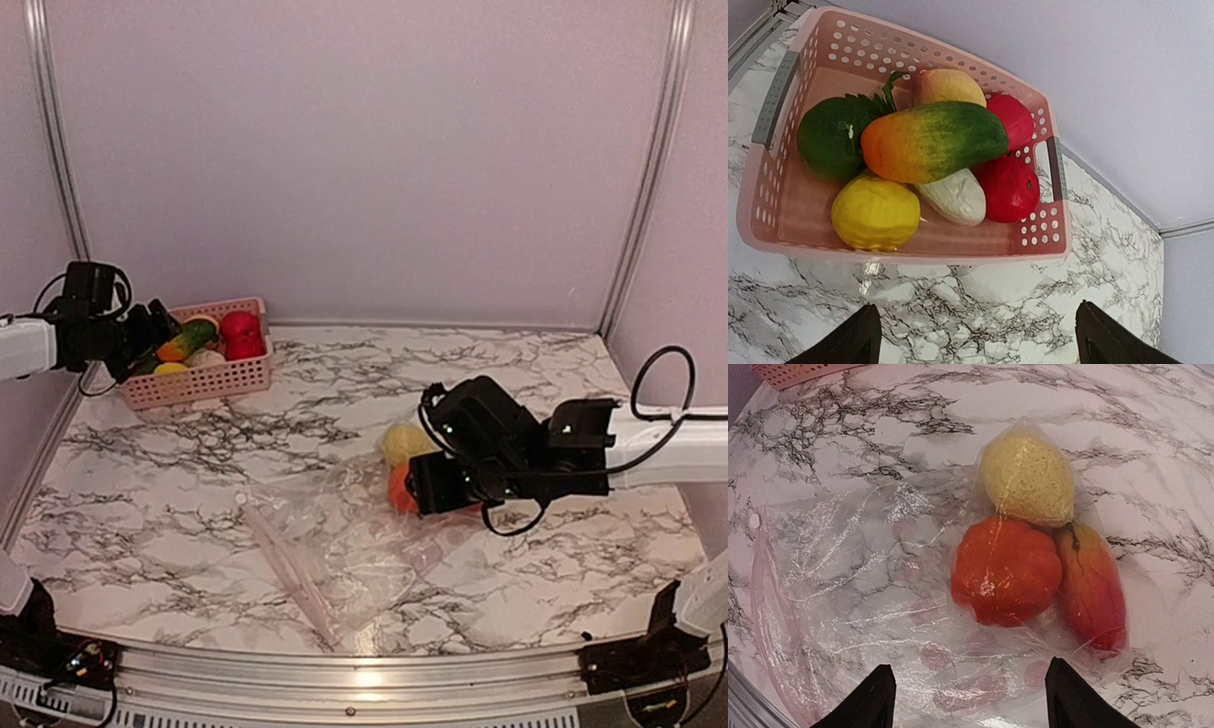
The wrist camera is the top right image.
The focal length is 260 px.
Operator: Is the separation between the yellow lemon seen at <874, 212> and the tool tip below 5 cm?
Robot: no
